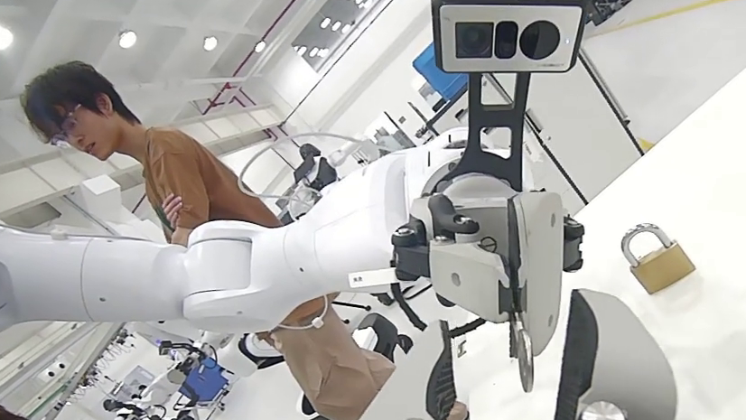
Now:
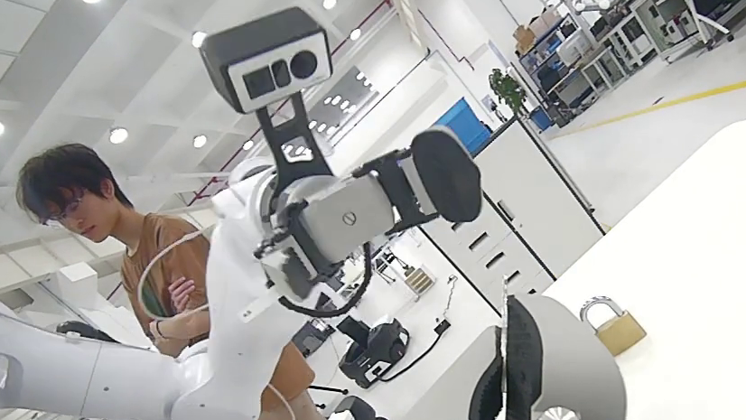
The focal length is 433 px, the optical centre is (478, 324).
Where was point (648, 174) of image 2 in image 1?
[693, 81]
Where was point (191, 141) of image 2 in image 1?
[201, 43]
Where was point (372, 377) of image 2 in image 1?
[393, 295]
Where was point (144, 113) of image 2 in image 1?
[151, 13]
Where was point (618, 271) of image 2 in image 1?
[661, 196]
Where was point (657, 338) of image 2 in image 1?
[708, 273]
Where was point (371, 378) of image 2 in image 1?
[392, 296]
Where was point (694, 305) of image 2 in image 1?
out of view
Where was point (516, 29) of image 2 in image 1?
out of view
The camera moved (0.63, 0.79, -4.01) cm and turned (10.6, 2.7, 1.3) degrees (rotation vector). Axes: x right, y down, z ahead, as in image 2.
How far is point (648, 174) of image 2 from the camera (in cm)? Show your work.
Same point in image 1: (693, 81)
Lens distortion: small
With the camera's turn undone = (693, 81) rotated by (-10.6, -2.7, -1.3) degrees = (648, 177)
Parallax in y = 177 − 174 = 3 px, too small to triangulate
Depth by eye ≈ 292.2 cm
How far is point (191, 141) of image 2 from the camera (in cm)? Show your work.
Same point in image 1: (201, 43)
Lens distortion: too large to triangulate
Depth by eye ≈ 522.4 cm
